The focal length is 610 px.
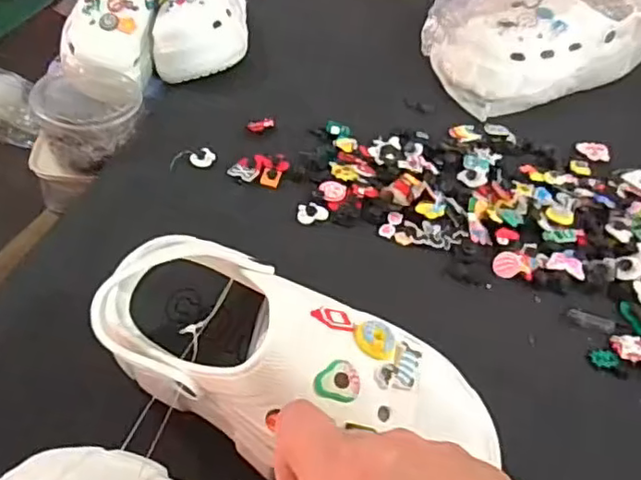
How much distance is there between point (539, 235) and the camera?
0.586 metres

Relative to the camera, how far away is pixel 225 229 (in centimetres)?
54.7

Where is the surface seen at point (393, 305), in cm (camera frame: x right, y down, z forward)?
(5.8, 5.2, 50.9)

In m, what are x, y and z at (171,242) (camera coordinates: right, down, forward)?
(-0.099, 0.002, 0.396)

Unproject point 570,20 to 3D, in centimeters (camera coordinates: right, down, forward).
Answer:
(29.9, -26.5, 74.7)

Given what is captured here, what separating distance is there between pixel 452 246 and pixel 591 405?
0.166 meters

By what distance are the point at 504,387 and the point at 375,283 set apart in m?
0.124

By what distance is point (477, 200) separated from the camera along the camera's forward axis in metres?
0.599

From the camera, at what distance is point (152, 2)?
2.298ft

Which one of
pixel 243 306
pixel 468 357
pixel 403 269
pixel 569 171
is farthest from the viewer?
pixel 569 171

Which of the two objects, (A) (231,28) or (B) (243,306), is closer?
(B) (243,306)

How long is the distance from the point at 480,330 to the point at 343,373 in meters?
0.215

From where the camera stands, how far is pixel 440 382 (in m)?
0.350

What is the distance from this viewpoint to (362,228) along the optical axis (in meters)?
0.574

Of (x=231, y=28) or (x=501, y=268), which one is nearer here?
(x=501, y=268)

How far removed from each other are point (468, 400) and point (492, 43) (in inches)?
20.28

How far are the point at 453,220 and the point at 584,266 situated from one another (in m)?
0.116

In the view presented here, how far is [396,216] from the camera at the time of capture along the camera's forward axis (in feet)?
1.917

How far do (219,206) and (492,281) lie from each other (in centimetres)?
25.2

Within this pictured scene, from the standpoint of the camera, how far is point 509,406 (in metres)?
0.466

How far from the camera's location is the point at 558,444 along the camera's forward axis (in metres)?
0.452

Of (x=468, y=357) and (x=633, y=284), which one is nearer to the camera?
(x=468, y=357)

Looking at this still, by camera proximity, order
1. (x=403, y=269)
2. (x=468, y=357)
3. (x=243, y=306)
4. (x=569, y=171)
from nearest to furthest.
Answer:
(x=243, y=306)
(x=468, y=357)
(x=403, y=269)
(x=569, y=171)
